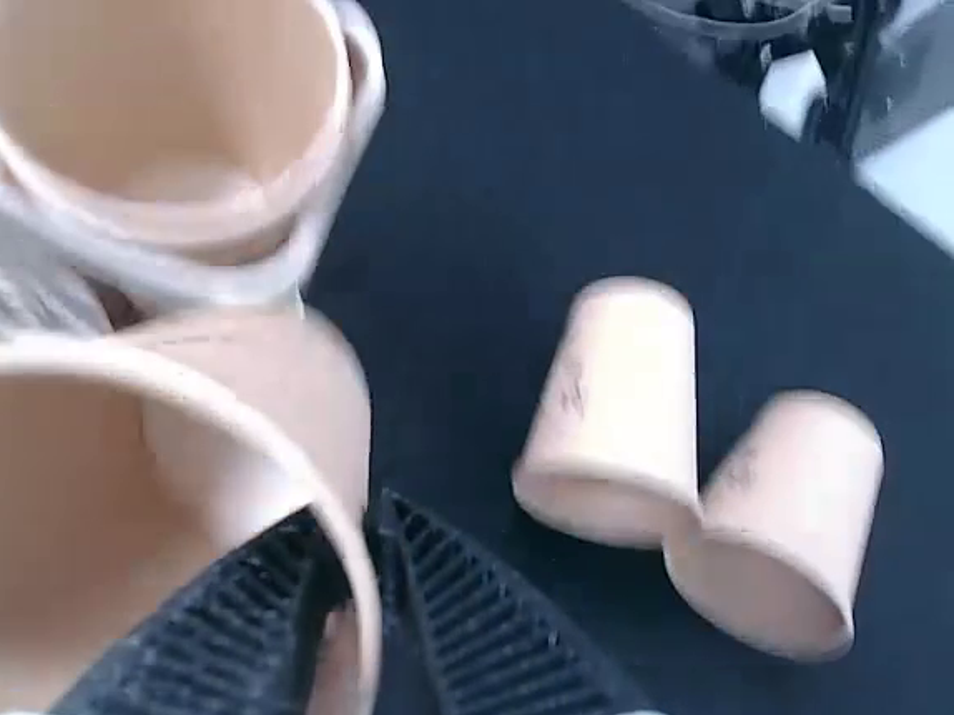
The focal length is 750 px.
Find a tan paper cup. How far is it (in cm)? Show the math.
Position in the image: (772, 572)
Edge pixels: (750, 643), (794, 393)
Span in pixels = √((794 − 750)² + (643 − 393)²) = 254 px
Actual span ≈ 11.4 cm
Depth = focal length × actual span / span in pixels = 750 × 11.4 / 254 = 33.7 cm
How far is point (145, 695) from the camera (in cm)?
8.5
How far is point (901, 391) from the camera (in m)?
0.391
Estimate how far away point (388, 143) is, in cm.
34.8
